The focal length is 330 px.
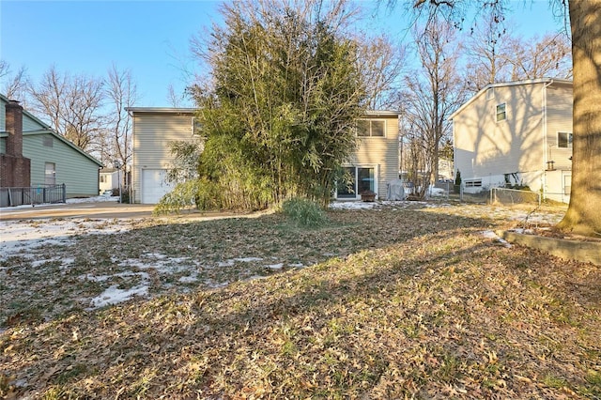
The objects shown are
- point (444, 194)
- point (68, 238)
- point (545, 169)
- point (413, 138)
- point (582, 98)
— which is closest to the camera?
point (582, 98)

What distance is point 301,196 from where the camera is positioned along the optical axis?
8.40 metres

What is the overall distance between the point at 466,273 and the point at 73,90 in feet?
111

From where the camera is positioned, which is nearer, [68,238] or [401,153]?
[68,238]

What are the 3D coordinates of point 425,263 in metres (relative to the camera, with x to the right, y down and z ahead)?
(1.39, 0.70, 3.68)

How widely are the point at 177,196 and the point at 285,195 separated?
287 centimetres

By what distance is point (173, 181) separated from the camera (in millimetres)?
13039

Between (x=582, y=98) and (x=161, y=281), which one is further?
(x=582, y=98)

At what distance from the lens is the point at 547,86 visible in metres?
14.1

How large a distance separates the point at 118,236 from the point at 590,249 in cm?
654

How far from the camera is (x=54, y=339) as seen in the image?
2.10 meters

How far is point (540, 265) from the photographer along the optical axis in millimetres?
3611

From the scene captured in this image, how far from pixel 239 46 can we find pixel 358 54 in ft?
10.0

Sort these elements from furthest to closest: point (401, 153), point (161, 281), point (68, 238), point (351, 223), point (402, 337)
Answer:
point (401, 153)
point (351, 223)
point (68, 238)
point (161, 281)
point (402, 337)

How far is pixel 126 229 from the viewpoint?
6.27m

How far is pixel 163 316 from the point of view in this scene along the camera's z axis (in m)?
2.40

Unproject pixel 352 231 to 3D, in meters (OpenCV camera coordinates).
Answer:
(0.92, 0.55, 5.81)

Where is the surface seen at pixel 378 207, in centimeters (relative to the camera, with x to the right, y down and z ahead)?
(271, 24, 1143)

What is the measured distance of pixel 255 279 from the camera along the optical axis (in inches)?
130

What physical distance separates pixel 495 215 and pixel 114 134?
1215 inches

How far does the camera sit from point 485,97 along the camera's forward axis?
17.2 metres

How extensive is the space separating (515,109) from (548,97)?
1.33 metres

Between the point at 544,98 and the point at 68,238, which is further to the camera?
the point at 544,98
